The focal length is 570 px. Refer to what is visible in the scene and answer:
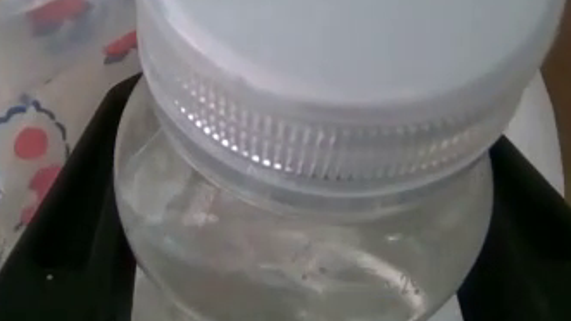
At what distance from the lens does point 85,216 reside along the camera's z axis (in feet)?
0.281

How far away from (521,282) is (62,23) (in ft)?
0.729

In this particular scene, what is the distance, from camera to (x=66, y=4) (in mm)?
237

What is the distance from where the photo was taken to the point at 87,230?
84mm

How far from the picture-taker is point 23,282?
7.5 centimetres

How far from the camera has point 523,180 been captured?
9.4 centimetres

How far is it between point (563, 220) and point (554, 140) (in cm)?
15.4

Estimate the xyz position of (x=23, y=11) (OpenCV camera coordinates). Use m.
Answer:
(-0.112, -0.064, 0.227)

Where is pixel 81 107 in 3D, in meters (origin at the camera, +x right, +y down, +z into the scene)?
(-0.104, -0.027, 0.277)

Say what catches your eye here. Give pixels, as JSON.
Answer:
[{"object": "bottle", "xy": [345, 71]}]

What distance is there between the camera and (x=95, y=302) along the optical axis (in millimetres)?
74

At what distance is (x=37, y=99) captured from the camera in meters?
0.259

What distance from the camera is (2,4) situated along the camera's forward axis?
0.225m

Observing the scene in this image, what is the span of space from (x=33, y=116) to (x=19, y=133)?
0.011 metres
